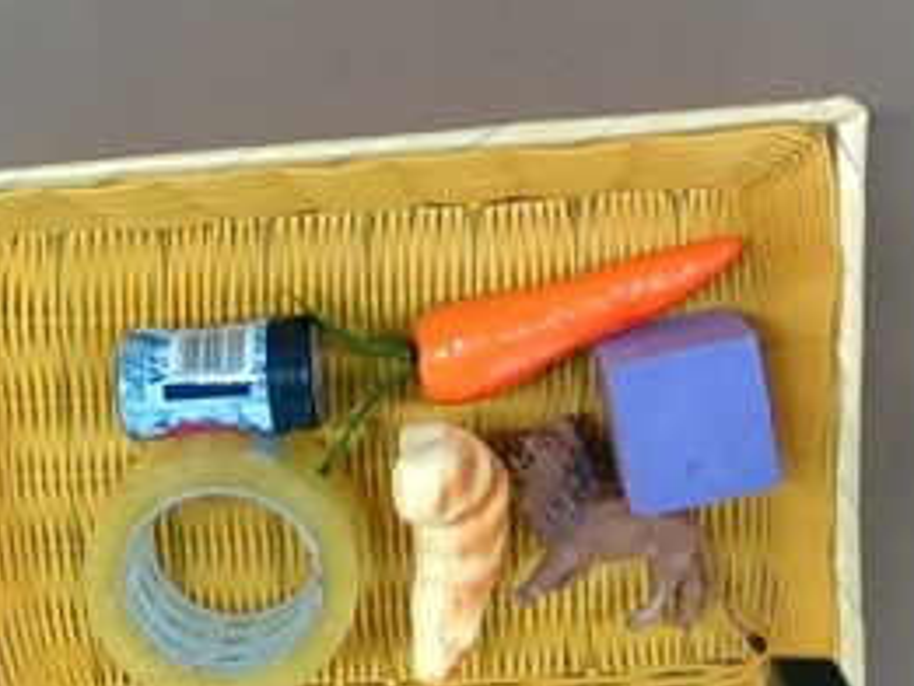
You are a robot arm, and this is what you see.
To drag a cursor across this photo from the purple cube at column 684, row 379 to the tape roll, which way would you move the mouse, left or right?
left

Suppose the arm on whichever side of the frame is closer handles the tape roll. Is that the left-side arm?
yes

